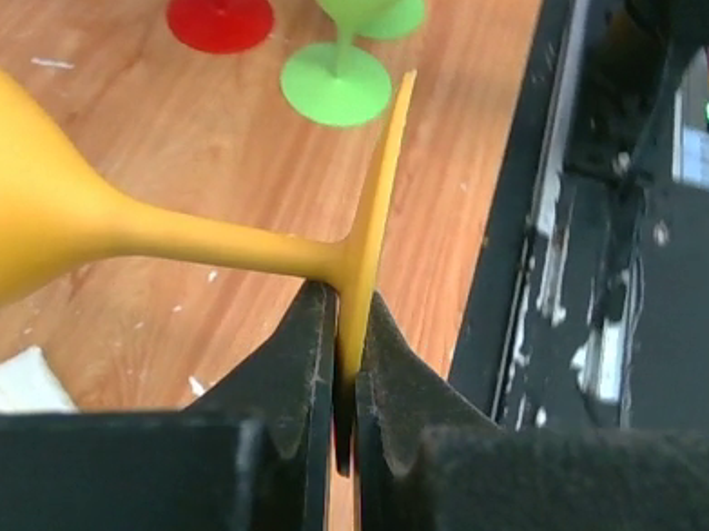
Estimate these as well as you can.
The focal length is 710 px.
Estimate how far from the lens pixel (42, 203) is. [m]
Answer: 0.125 m
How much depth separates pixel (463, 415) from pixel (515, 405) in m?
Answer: 0.296 m
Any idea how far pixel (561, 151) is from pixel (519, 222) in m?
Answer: 0.064 m
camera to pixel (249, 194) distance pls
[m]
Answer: 0.416 m
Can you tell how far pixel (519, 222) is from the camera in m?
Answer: 0.446 m
